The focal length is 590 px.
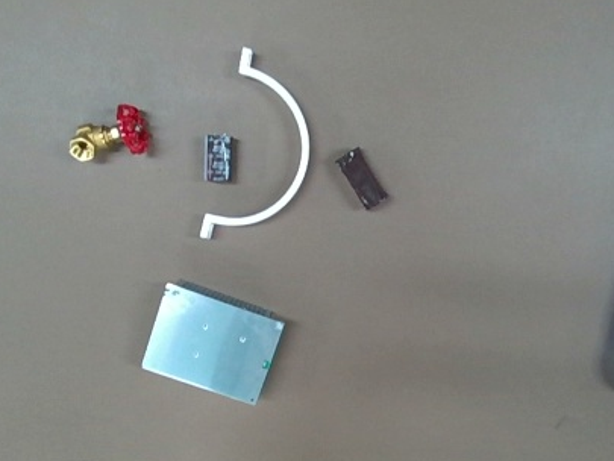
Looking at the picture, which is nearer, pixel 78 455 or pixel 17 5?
pixel 17 5

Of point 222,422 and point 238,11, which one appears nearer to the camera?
point 238,11

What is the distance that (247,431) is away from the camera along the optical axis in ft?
2.189

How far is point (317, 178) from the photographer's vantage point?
2.100 feet

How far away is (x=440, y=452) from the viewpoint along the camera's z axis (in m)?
0.671

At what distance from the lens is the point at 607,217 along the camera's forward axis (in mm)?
647

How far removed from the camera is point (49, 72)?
0.628 metres

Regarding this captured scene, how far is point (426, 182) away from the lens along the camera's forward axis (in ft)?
2.105

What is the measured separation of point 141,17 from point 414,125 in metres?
0.304

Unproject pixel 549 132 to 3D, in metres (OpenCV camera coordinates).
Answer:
(0.260, -0.104, 0.638)

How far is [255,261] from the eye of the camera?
2.127 ft

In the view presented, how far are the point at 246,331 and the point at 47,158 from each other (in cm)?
28.2

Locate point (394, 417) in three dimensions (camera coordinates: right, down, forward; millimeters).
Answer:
(102, 218, 667)

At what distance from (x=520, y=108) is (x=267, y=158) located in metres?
0.275

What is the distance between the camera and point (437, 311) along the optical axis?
655mm

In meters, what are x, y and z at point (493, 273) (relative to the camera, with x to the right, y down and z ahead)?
(0.208, 0.049, 0.652)

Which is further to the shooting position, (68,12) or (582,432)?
(582,432)

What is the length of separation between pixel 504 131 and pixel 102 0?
17.34 inches

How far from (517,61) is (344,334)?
345 millimetres

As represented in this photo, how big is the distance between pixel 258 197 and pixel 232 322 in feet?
0.448

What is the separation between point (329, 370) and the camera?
66.1 cm
